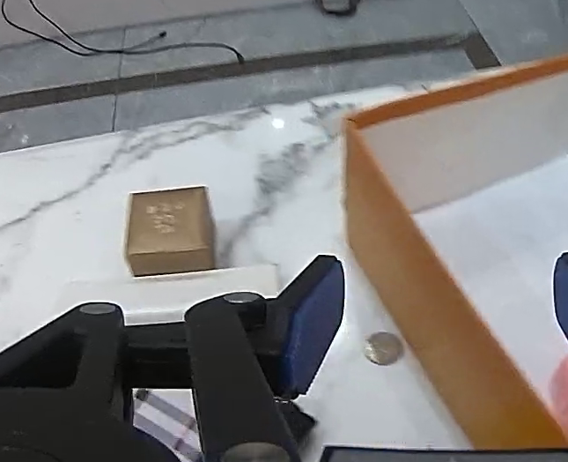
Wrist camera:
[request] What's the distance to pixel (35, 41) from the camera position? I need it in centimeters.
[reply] 141.0 centimeters
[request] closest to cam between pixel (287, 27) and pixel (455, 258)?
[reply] pixel (455, 258)
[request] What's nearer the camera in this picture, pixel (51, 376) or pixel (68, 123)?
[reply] pixel (51, 376)
